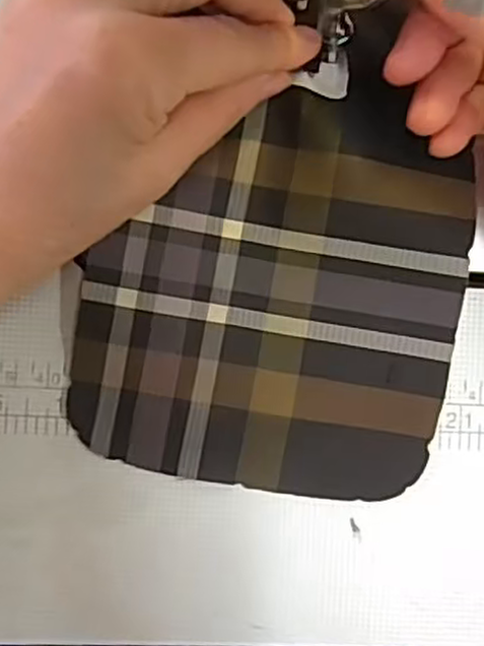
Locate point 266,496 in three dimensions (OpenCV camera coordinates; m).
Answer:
(0.008, 0.056, 0.238)

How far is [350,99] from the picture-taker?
23.7 cm

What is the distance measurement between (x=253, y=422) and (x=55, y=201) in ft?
0.309

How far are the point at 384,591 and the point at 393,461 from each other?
1.66 inches

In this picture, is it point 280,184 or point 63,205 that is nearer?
point 63,205

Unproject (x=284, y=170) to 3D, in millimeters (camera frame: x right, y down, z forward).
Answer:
(14, -49, 237)

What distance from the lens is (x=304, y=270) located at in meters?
0.238

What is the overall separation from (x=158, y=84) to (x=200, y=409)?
0.337ft

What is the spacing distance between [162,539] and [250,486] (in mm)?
32

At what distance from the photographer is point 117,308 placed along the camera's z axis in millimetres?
232

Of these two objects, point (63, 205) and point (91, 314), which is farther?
point (91, 314)

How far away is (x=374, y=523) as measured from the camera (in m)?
0.240

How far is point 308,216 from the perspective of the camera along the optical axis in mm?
235

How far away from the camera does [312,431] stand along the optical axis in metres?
0.239

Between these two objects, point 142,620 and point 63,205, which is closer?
point 63,205

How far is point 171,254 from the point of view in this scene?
234mm

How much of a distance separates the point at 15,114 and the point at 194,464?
0.385ft

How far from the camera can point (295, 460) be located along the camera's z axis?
23.9cm

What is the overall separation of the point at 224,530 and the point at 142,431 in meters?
0.041

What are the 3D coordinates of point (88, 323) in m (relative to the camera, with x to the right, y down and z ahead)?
(-0.048, 0.000, 0.233)

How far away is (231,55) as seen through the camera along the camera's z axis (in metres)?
0.199
